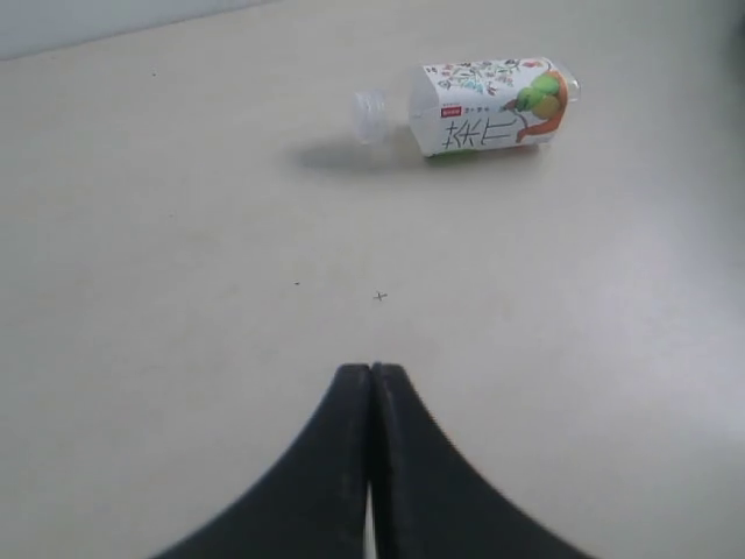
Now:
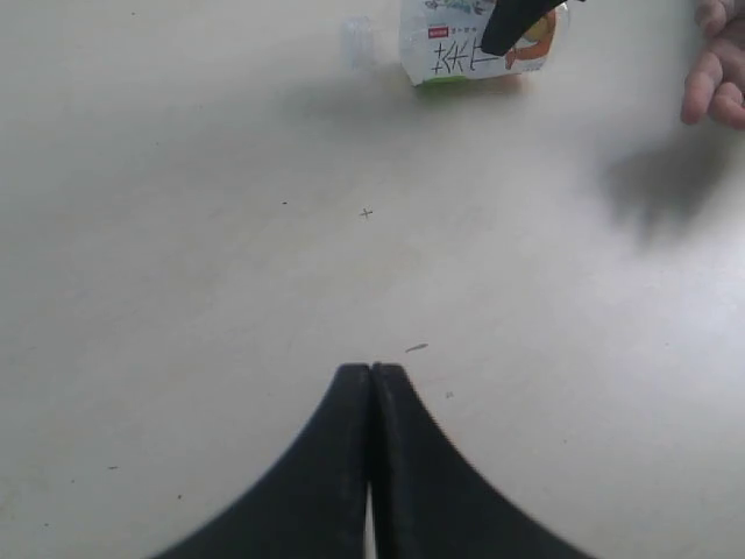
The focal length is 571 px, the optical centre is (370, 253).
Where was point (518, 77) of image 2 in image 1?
[529, 147]
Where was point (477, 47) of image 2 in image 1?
[490, 126]
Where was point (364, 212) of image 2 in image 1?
[378, 295]
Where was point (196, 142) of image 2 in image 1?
[205, 219]
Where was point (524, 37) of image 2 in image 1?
[535, 115]
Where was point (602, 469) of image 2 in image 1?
out of view
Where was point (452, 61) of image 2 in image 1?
[463, 137]
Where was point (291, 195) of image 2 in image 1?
[302, 275]
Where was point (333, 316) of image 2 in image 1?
hidden
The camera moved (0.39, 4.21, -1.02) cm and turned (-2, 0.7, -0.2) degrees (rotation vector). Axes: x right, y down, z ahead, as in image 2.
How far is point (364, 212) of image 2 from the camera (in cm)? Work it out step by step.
In image 1: (378, 295)
Lens distortion: small
With the camera's turn undone = (378, 295) rotated by (2, -0.7, 0.2) degrees = (371, 275)
Shift in y = 275 - 212 = 63 px
Pixels from centre = 275 - 253 = 22 px
Depth = (focal length * move down - pixels from centre * move ahead) / shift = (571 * 4.21 - 22 * (-1.02)) / 63 = (2403.91 - (-22.44)) / 63 = 2426.35 / 63 = 38.5 cm
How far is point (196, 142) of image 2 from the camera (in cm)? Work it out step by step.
In image 1: (205, 219)
Lens distortion: small
With the camera's turn undone = (205, 219) rotated by (2, -0.7, 0.2) degrees = (197, 198)
Shift in y = 198 - 142 = 56 px
Pixels from centre = 198 - 253 = -55 px
Depth = (focal length * move down - pixels from centre * move ahead) / shift = (571 * 4.21 - (-55) * (-1.02)) / 56 = (2403.91 - 56.1) / 56 = 2347.81 / 56 = 41.9 cm
